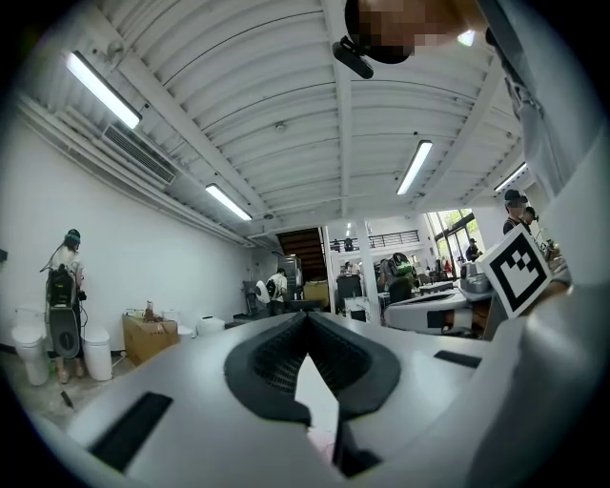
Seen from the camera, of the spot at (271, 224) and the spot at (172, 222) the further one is the spot at (271, 224).
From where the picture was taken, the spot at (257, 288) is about 2.5 m away.
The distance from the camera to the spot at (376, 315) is 2.7 m.
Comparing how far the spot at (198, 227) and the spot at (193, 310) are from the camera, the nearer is the spot at (193, 310).
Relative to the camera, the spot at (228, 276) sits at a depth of 3.7 m.
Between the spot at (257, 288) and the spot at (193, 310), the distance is 1.6 m.
